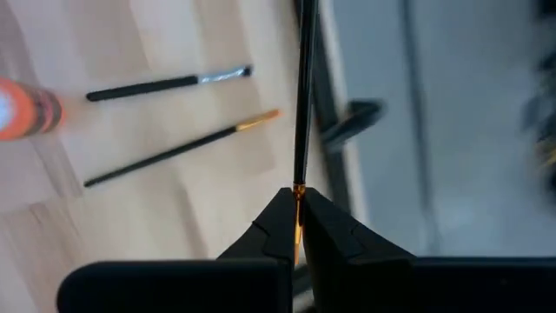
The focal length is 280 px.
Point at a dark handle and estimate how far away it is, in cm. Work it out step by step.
Pixel: (157, 86)
Opposite edges: (86, 97), (197, 79)
Span in pixels = sqrt((197 - 86)**2 + (97 - 79)**2) = 112 px
Physical span ~ 8.4 cm
Depth = focal length * physical span / span in pixels = 280 * 8.4 / 112 = 21.0 cm
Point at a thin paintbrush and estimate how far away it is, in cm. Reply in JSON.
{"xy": [269, 116], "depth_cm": 27.4}
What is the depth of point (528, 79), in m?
1.89
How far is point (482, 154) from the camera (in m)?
1.78
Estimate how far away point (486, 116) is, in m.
1.75
